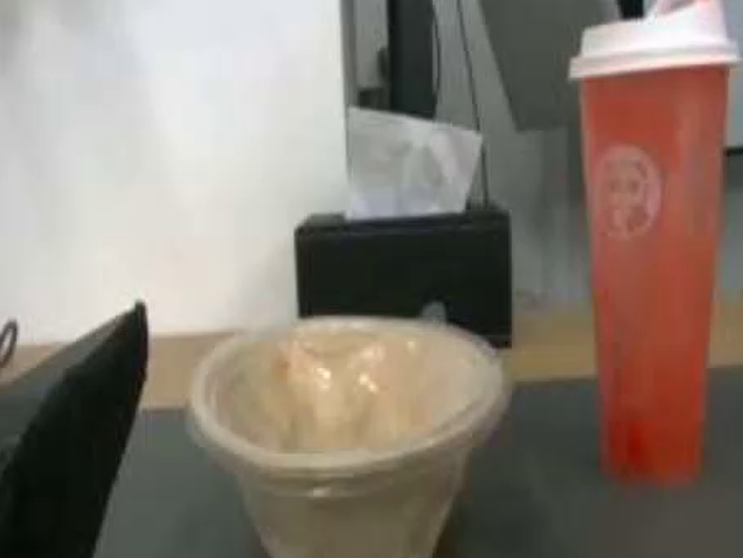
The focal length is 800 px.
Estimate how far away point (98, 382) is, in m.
0.110
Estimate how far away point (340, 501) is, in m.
0.316
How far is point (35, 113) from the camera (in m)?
0.879
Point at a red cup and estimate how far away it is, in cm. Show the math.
Pixel: (653, 256)
Edges: (585, 192), (720, 205)
Size in pixels = sqrt((720 - 585)^2 + (205 - 192)^2) = 136 px
Physical size ≈ 7.0 cm
Distance = focal length * physical size / size in pixels = 800 * 7.0 / 136 = 41.2 cm
